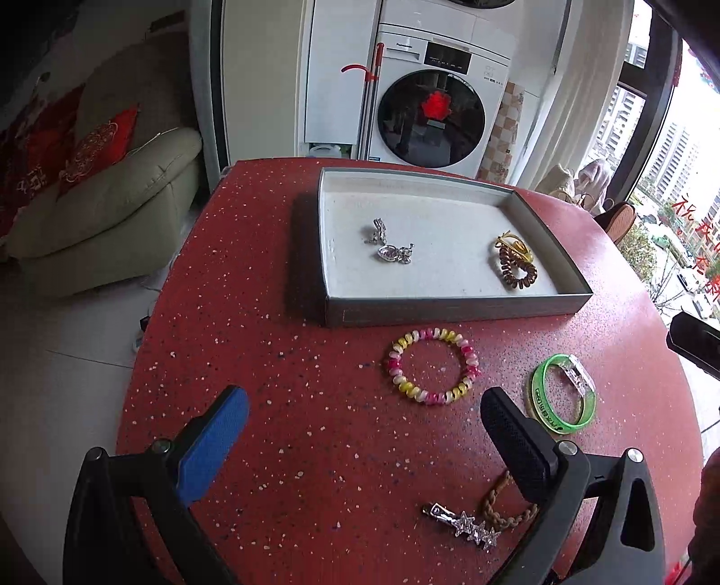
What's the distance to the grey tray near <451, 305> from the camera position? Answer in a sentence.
The distance between the lens and the grey tray near <451, 305> is 209 mm.
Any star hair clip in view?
yes
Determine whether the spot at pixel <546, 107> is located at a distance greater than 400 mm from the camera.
yes
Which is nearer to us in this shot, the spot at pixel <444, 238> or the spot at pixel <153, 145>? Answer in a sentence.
Out of the spot at pixel <444, 238> and the spot at pixel <153, 145>, closest to the camera is the spot at pixel <444, 238>.
